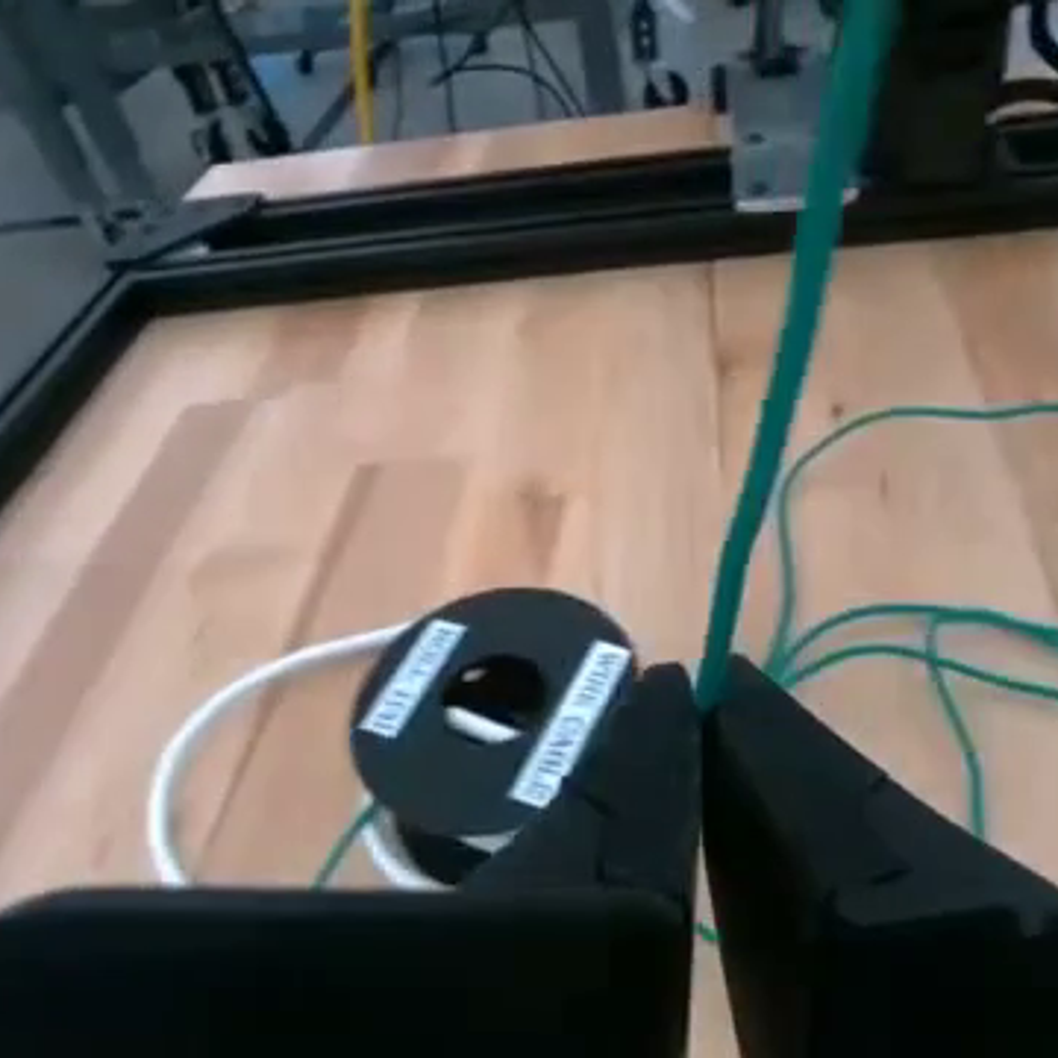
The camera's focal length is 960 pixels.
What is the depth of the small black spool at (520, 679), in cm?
21.8
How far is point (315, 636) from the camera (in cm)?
28.6
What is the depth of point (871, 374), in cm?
33.8
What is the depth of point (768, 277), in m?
0.40
